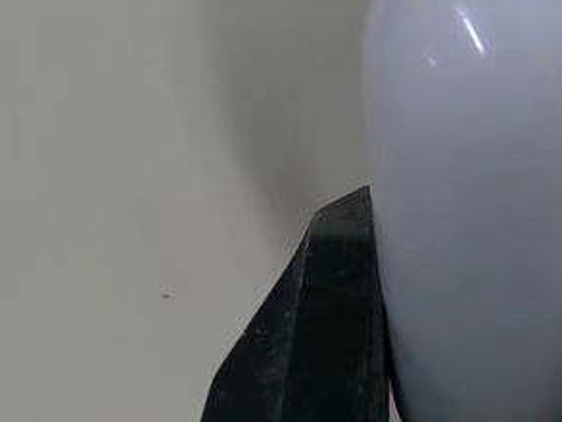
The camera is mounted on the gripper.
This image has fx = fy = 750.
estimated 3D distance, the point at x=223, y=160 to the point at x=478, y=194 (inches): 5.8
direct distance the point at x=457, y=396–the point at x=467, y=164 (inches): 0.8
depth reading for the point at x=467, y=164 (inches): 2.4
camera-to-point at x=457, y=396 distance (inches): 2.6
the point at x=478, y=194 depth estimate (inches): 2.4
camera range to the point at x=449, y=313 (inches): 2.6
